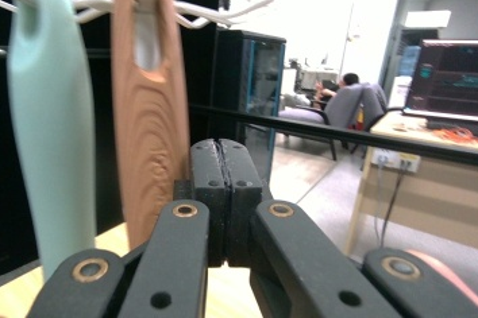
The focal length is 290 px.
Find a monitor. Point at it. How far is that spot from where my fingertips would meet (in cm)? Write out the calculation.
Where the fingertips would meet: at (222, 173), depth ≈ 11.2 cm
Monitor: at (447, 92), depth ≈ 133.0 cm
Ahead = object depth - fingertip depth = 133.0 - 11.2 = 121.8 cm
Right of the fingertips ≈ 112.7 cm
Down from the fingertips ≈ -29.9 cm
Total distance = sqrt(ahead^2 + right^2 + down^2) = sqrt(121.8^2 + 112.7^2 + (-29.9)^2) = 168.6 cm
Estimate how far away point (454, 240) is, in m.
1.214
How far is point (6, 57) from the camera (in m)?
0.924
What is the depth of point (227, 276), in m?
0.540
